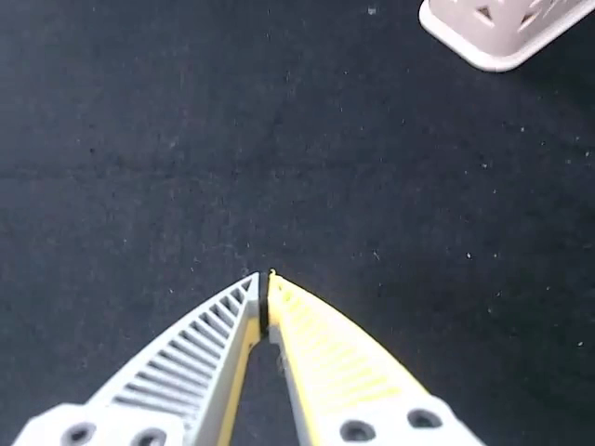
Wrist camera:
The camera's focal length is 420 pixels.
> How far is the surface at (540, 223) to the surface at (527, 137) in millimetres? Leave out the unit.
46
> Find out if the surface at (294, 155) is farther than 96 mm from the camera
Return a boolean.
True
> depth from camera for the surface at (48, 109)
Answer in millimetres. Leave out the unit.
254
> Tell me the distance between the camera and the surface at (179, 196). Answer in millimetres. Leave out the unit.
222
> Range to the surface at (540, 223) in millimetres? Leave out the unit.
195
